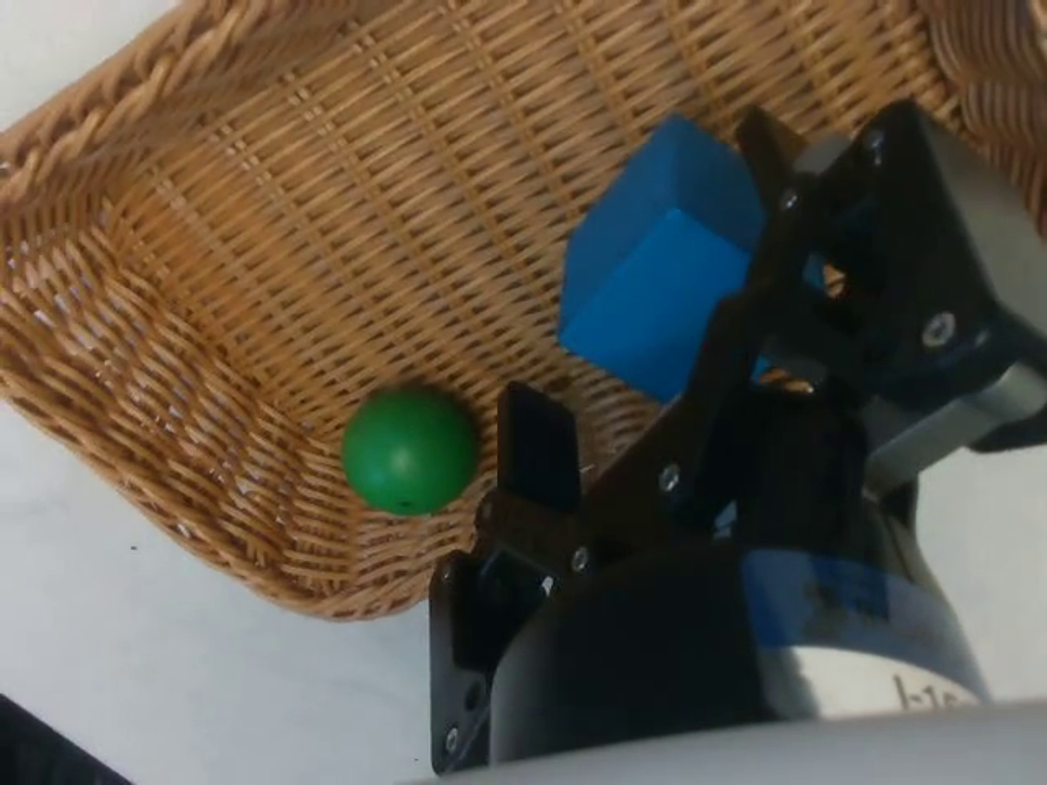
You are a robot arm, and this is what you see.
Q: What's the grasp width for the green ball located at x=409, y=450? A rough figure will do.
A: 4 centimetres
